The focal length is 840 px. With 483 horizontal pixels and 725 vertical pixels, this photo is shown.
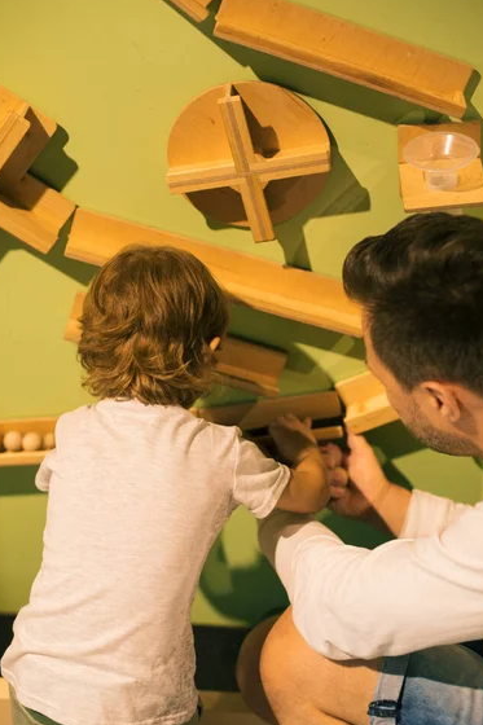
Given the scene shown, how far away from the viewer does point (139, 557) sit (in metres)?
1.05

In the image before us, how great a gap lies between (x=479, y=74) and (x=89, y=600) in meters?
0.82

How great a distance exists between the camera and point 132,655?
1.05 m

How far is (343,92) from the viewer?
1.08m

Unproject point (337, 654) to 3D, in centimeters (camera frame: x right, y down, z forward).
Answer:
(12, 35, 101)

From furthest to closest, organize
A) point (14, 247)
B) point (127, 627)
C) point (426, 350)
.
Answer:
1. point (14, 247)
2. point (127, 627)
3. point (426, 350)

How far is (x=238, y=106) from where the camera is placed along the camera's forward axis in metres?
1.00

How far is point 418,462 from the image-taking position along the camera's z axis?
1332 millimetres

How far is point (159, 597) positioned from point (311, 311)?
1.42 feet

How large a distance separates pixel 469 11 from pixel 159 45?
0.39 meters

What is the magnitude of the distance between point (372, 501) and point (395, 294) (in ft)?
1.63

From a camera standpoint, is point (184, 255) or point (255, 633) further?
point (255, 633)

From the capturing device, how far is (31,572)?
1.49m

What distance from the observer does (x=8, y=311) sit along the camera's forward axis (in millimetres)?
1286

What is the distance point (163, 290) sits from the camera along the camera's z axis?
3.54 ft

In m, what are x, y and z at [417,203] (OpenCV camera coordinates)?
(0.21, -0.19, 1.02)

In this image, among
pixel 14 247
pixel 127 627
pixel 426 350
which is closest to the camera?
pixel 426 350

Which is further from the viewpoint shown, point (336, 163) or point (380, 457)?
point (380, 457)

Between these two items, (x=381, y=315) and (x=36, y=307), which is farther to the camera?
(x=36, y=307)

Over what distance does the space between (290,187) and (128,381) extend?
34 centimetres

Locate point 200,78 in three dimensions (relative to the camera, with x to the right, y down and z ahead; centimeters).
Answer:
(-5, -37, 109)

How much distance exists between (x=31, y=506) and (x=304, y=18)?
0.90 meters

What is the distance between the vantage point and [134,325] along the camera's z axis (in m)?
1.09
